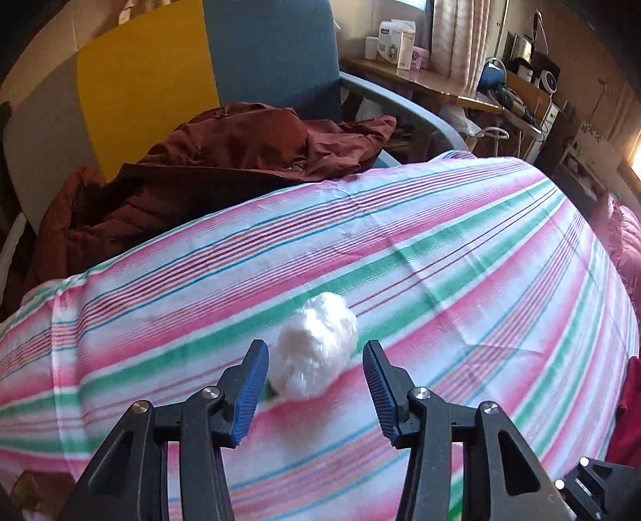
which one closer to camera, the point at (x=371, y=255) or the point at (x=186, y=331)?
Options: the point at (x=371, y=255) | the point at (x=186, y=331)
the point at (x=186, y=331)
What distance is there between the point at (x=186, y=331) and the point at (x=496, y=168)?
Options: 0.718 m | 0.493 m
0.493 m
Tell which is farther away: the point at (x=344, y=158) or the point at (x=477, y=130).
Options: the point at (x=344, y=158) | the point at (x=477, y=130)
the point at (x=477, y=130)
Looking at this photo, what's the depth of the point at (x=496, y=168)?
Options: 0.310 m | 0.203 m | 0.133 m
0.310 m
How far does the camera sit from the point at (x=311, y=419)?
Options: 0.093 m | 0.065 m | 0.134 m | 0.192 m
0.134 m
